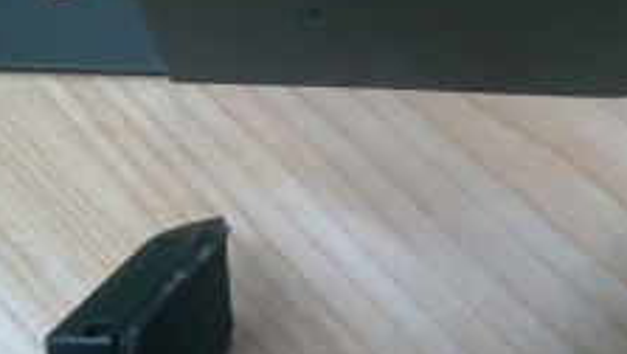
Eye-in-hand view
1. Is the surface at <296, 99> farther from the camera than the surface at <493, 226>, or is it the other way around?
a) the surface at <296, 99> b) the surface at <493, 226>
a
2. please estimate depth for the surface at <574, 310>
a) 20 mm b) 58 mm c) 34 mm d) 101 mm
d
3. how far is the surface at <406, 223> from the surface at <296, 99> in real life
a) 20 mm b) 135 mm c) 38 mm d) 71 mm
c
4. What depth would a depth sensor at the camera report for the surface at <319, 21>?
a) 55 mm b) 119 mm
b
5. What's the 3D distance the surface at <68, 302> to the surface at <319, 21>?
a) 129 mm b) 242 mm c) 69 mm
c
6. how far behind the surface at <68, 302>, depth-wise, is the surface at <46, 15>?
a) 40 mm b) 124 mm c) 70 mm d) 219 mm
a
